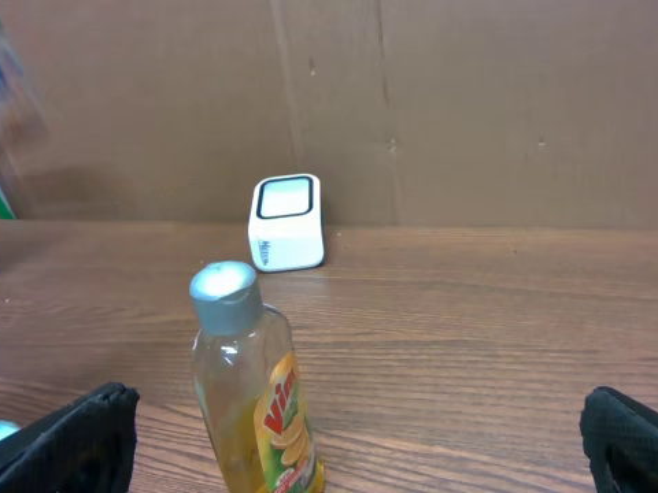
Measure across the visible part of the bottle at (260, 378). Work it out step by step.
Real span ≈ 5.0 cm
Endpoints: (198, 394), (298, 370)
Span in pixels = √((298 - 198)² + (394 - 370)²) = 103 px
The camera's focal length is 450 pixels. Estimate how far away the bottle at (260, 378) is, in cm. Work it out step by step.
Distance = focal length · real span / span in pixels = 450 · 5.0 / 103 = 21.8 cm
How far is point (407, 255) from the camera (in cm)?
56.5
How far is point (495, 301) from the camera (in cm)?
45.0
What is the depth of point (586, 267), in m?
0.493
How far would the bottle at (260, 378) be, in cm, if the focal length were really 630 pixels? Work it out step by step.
Distance = focal length · real span / span in pixels = 630 · 5.0 / 103 = 30.6 cm
